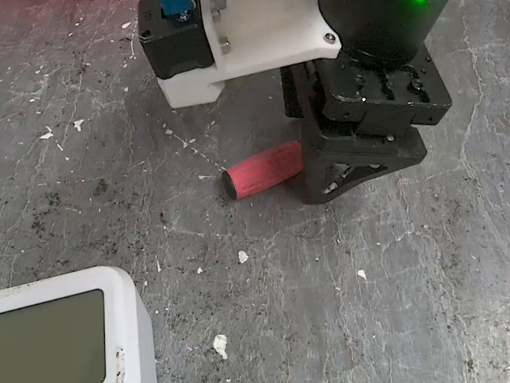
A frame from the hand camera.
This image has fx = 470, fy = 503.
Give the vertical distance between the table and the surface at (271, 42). 4.5 in
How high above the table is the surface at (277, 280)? 0.0 in
